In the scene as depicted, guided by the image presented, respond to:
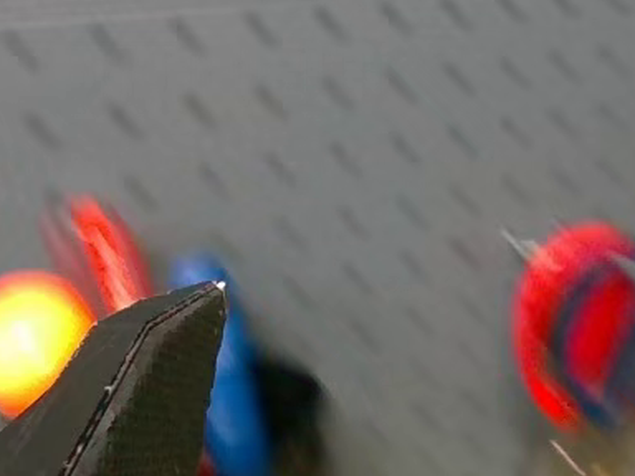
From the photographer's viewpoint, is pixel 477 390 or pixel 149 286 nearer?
pixel 149 286

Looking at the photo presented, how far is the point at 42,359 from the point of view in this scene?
228mm

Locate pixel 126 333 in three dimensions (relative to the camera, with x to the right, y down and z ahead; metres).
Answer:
(-0.024, 0.012, 0.084)

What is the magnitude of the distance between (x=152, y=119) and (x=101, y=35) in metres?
0.032

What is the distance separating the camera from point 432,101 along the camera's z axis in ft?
0.849

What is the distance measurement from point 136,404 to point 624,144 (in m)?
0.273

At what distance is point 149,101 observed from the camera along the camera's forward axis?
0.768 ft

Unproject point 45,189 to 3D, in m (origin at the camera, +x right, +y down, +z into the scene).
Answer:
(-0.093, -0.017, 0.233)

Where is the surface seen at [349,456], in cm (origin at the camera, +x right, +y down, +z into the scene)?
(1.5, 10.1, 29.7)

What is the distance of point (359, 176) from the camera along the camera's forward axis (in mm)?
260

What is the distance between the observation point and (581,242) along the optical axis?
0.964 ft

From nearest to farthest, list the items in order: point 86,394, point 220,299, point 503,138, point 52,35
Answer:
point 86,394
point 220,299
point 52,35
point 503,138

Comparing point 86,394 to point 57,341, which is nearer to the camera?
point 86,394

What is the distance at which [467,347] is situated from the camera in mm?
295

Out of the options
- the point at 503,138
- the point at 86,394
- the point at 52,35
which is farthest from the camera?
the point at 503,138

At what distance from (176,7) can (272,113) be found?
0.159 ft

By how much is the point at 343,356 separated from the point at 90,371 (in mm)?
210

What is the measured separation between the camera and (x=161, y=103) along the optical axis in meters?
0.235

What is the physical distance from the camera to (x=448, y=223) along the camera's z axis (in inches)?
10.84

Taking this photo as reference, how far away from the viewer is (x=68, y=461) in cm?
6.5

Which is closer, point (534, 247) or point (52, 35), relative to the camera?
point (52, 35)

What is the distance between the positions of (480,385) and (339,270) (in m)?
0.095

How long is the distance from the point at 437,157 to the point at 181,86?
4.09 inches
